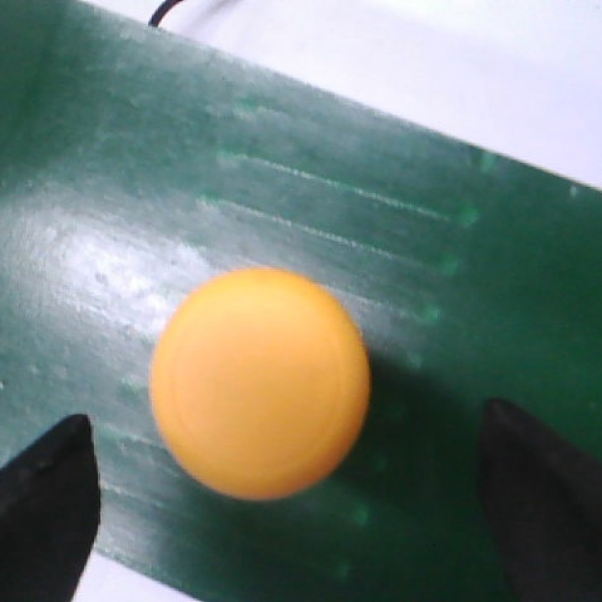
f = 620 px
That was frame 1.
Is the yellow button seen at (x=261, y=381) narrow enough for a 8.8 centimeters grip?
yep
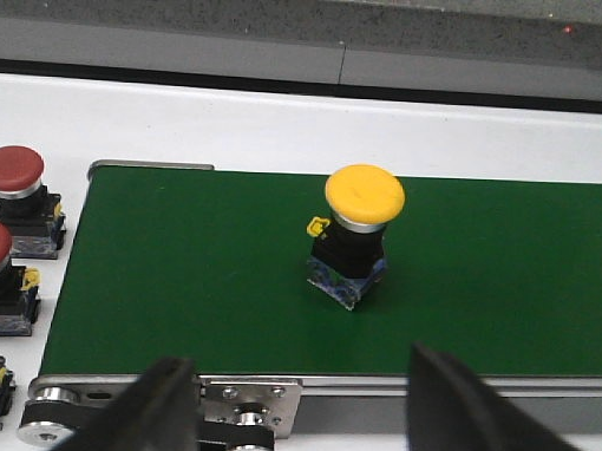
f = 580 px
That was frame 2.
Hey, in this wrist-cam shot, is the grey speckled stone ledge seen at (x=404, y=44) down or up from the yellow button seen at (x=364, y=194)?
up
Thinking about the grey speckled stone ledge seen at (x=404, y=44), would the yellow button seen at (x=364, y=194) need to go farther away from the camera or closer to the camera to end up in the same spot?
farther
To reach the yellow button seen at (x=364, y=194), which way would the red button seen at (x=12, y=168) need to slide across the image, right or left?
right
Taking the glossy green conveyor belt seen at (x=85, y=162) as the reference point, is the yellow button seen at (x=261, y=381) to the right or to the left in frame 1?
right
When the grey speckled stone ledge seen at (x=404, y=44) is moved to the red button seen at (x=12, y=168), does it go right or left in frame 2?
left
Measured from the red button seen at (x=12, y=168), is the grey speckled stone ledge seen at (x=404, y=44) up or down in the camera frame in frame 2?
up
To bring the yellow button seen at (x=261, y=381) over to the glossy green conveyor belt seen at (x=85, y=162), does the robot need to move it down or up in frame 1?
up
